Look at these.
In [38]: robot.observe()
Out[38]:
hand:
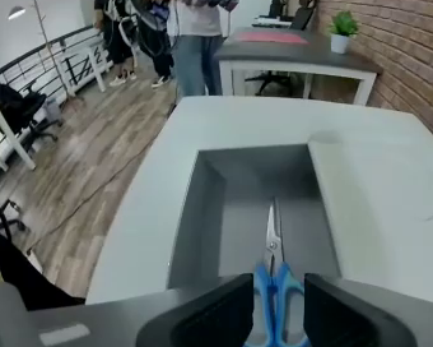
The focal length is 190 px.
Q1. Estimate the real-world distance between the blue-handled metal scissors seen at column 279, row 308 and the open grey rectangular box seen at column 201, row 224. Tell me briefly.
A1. 4.7 in or so.

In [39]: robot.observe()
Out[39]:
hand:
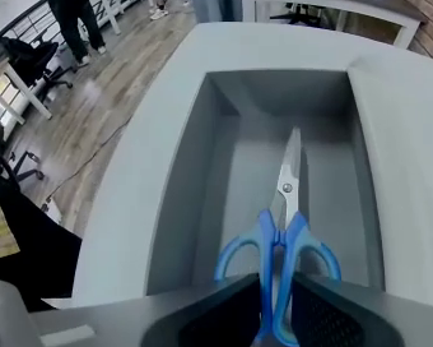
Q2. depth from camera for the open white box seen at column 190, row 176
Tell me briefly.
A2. 6.4 in from the camera.

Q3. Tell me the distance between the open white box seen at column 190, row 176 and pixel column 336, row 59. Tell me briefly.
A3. roughly 10.8 in

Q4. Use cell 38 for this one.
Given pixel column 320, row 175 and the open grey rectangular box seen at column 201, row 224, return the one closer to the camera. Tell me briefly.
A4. Pixel column 320, row 175 is nearer the lens.

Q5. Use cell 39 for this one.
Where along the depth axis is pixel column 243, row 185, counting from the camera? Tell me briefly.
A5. It's about 6.9 in away.

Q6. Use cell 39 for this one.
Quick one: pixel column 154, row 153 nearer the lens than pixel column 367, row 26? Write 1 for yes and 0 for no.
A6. 1

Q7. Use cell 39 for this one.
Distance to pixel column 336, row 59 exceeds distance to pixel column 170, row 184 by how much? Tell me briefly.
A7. It's 3.5 in farther away.

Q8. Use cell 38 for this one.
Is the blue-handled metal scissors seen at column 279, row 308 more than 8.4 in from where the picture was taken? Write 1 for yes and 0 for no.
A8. 0

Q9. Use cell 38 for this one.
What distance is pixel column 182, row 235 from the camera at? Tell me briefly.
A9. Its depth is about 7.0 in.

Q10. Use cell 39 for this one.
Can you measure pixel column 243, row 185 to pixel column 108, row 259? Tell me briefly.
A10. Best guess: 5.7 in.

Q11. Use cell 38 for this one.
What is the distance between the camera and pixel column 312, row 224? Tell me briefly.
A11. I'd say 7.5 in.

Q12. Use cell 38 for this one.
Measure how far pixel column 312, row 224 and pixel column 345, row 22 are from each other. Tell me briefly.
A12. Just about 42.3 in.

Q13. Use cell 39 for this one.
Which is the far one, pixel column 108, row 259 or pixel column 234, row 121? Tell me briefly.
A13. Pixel column 234, row 121 is more distant.

